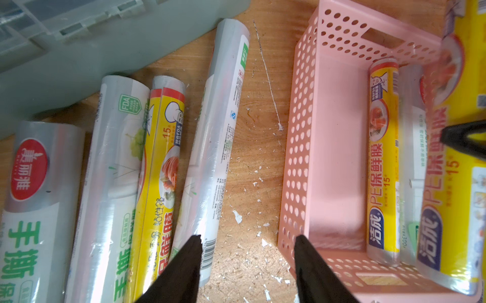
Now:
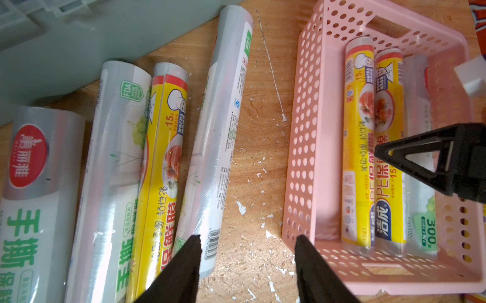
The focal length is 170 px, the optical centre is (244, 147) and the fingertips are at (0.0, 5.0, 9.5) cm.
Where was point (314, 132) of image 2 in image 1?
[308, 144]
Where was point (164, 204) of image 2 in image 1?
[161, 215]
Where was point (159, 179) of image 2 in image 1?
[156, 190]
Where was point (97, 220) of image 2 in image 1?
[95, 231]
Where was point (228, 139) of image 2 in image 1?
[224, 150]
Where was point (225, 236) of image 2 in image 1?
[221, 245]
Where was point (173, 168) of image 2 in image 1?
[170, 178]
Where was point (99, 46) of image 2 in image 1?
[99, 61]
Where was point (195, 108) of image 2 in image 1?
[192, 118]
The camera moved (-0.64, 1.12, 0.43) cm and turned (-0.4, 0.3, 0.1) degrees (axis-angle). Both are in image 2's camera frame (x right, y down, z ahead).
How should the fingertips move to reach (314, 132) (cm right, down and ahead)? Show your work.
Match in image 1: (308, 144)
Lens distortion: small, but non-square pixels can throw off triangulation
Depth by eye ≈ 19.2 cm
Right of the camera ≈ 7.8 cm
Down from the camera ≈ -1.5 cm
Offset = (right, down, depth) - fingertips = (7.8, -1.5, 19.2) - (0.0, 5.0, 9.5) = (7.8, -6.5, 9.7) cm
Between the fingers? no
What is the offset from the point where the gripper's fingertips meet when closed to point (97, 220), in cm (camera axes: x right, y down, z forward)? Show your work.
Match in image 1: (95, 231)
Lens distortion: small
Without the rotation = (95, 231) rotated by (0.4, -0.3, -0.1) degrees = (94, 230)
Shift in y = 230 - 220 = 10 px
Pixels from centre = 230 - 147 = 83 px
Depth = (focal length × move down - pixels from centre × move ahead) / shift = (170 × 1.12 - 83 × 0.43) / 10 = (190.4 - 35.69) / 10 = 154.71 / 10 = 15.5 cm
Right of the camera ≈ -13.5 cm
Down from the camera ≈ 6.2 cm
Offset = (right, down, depth) - fingertips = (-13.5, 6.2, 15.5) - (0.0, 5.0, 9.5) = (-13.5, 1.2, 6.0) cm
Between the fingers? no
